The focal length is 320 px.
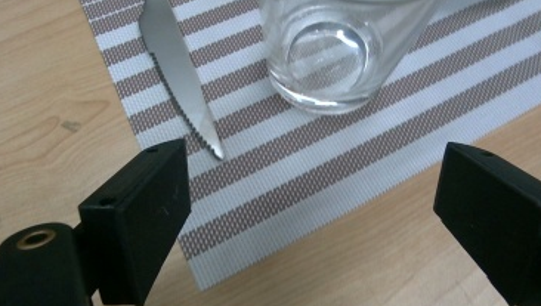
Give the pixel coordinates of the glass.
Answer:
(336, 42)

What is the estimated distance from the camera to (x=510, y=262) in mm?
70

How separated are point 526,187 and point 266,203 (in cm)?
10.4

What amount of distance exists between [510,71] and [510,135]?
0.039m

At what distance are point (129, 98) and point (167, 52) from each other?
32 millimetres

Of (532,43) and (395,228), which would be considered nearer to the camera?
(395,228)

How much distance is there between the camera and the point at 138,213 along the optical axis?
0.072 metres

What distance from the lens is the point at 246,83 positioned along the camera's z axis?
173 millimetres

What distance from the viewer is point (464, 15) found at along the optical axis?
0.185 m

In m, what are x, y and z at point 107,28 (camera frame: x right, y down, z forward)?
(-0.093, -0.071, 0.186)

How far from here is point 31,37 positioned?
7.30 inches

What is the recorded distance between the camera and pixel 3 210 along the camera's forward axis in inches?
6.08

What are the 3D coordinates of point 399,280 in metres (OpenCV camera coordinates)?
(0.058, 0.057, 0.141)

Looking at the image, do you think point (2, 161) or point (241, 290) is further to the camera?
point (2, 161)

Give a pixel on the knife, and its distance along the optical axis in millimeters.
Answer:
(173,67), 174 millimeters

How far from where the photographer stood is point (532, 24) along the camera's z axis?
0.182 meters

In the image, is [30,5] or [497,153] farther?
[30,5]

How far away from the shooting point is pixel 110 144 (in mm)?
164
